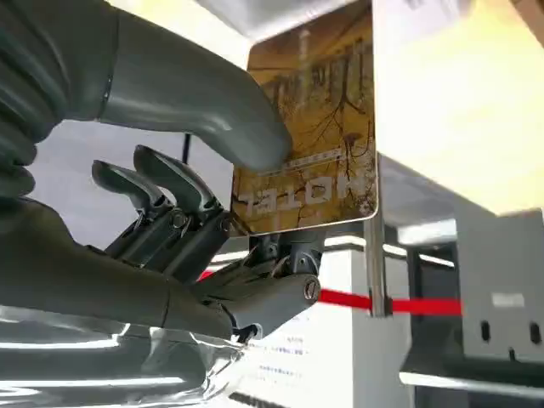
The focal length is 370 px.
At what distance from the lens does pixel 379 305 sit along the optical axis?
1.28 meters

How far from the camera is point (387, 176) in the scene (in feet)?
7.65

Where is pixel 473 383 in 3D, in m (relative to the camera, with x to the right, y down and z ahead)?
(0.459, 0.409, 0.811)

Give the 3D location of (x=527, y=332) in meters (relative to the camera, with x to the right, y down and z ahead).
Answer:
(0.581, 0.293, 0.806)

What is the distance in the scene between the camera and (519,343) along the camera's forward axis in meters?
0.81

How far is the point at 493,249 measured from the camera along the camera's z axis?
0.90 m

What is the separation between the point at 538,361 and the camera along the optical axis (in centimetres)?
77.6

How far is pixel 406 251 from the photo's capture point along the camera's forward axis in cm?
347.2

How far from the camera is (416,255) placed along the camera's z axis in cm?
344.9

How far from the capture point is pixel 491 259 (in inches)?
35.31

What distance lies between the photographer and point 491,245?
0.91m

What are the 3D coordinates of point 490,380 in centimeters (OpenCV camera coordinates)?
(49.2, 39.9, 80.3)
